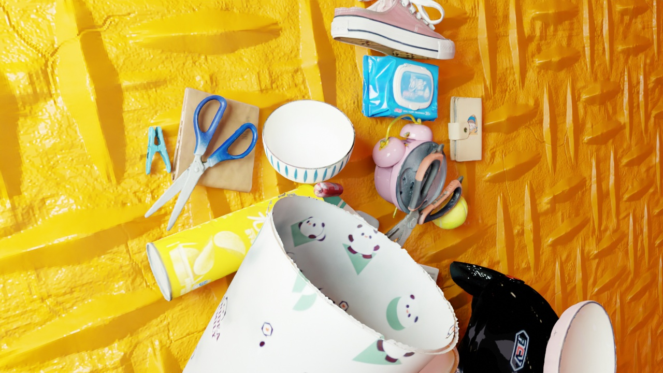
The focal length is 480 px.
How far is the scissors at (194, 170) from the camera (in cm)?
55.8
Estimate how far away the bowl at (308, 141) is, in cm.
62.0
